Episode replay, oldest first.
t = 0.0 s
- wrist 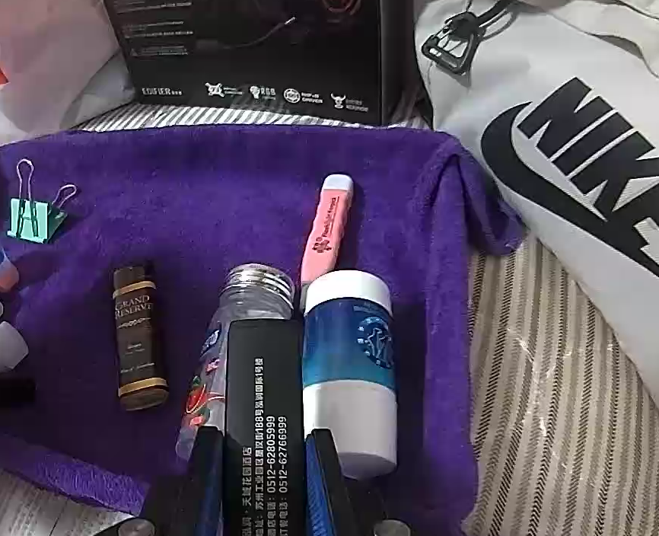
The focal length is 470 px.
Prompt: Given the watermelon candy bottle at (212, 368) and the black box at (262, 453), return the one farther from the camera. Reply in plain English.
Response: Between the watermelon candy bottle at (212, 368) and the black box at (262, 453), the one lying at greater depth is the watermelon candy bottle.

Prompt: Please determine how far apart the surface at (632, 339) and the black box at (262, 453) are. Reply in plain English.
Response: The distance from the surface at (632, 339) to the black box at (262, 453) is 6.9 inches.

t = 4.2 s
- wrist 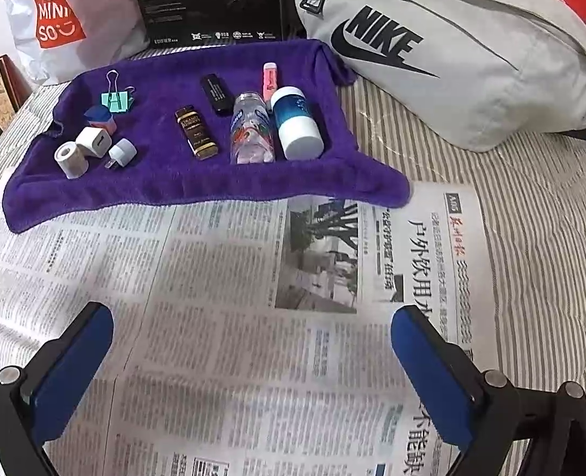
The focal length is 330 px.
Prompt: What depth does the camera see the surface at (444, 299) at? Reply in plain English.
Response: From the look of it, the surface at (444, 299) is 9.3 inches from the camera.

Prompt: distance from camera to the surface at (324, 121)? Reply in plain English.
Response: The surface at (324, 121) has a depth from the camera of 12.2 inches.

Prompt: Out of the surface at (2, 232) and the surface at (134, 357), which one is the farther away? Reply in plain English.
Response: Of the surface at (2, 232) and the surface at (134, 357), the one with the larger depth is the surface at (2, 232).

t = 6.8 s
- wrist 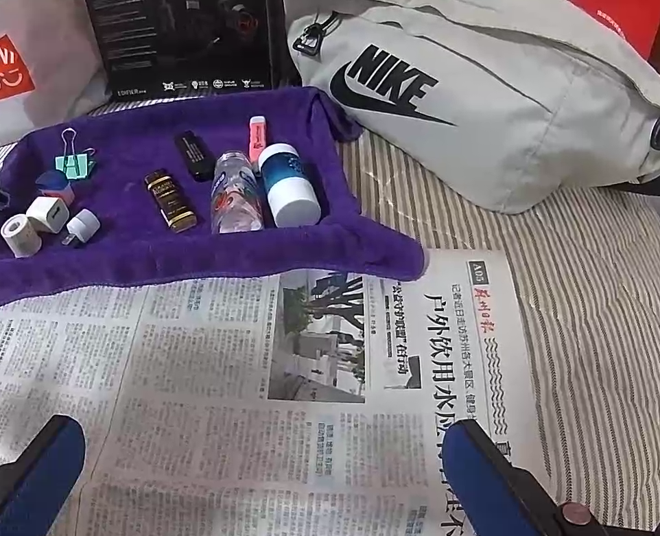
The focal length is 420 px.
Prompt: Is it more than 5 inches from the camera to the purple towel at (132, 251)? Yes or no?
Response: yes

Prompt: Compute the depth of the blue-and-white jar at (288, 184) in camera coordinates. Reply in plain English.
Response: The distance between the lens and the blue-and-white jar at (288, 184) is 12.3 inches.

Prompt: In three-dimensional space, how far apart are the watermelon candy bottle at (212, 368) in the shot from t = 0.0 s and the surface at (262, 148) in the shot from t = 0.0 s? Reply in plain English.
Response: Taking depth into account, the watermelon candy bottle at (212, 368) in the shot from t = 0.0 s and the surface at (262, 148) in the shot from t = 0.0 s are 5.9 inches apart.

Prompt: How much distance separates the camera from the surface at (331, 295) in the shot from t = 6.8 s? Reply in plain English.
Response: The estimated depth of the surface at (331, 295) in the shot from t = 6.8 s from the camera is 11.7 inches.

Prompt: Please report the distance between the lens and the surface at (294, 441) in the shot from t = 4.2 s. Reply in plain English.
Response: The surface at (294, 441) in the shot from t = 4.2 s has a depth from the camera of 7.3 inches.

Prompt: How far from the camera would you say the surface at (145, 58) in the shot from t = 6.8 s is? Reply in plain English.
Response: The scene depth at the surface at (145, 58) in the shot from t = 6.8 s is 16.9 inches.

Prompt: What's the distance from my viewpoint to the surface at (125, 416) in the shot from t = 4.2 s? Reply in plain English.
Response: Along the camera's viewing axis, the surface at (125, 416) in the shot from t = 4.2 s is 7.3 inches out.

